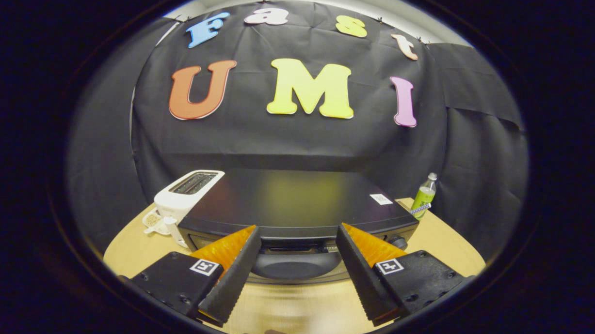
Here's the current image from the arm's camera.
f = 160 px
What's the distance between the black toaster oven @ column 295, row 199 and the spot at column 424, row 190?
Best guess: 0.422 m.
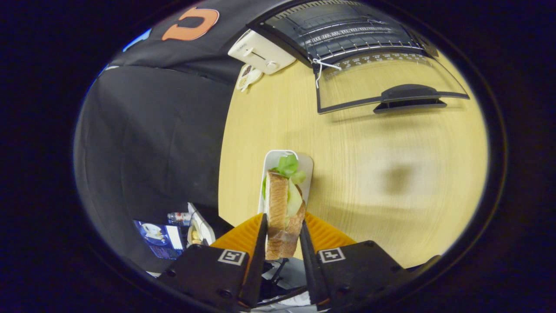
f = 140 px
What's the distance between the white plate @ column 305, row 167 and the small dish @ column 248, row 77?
Best guess: 0.450 m.
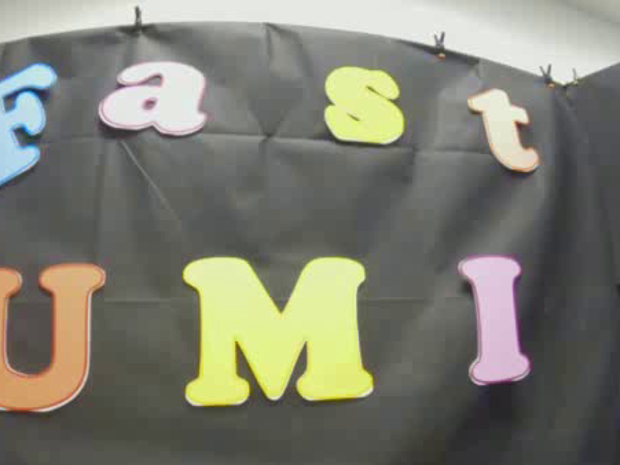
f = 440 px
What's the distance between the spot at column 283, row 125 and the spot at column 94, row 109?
Best guess: 0.423 m.
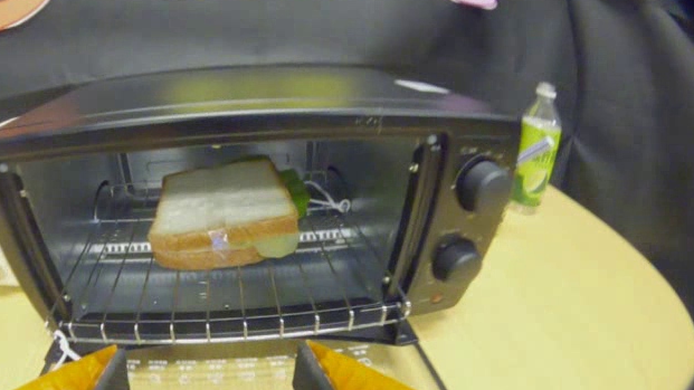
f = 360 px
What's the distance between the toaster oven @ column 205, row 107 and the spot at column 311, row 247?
Best guess: 0.196 m.
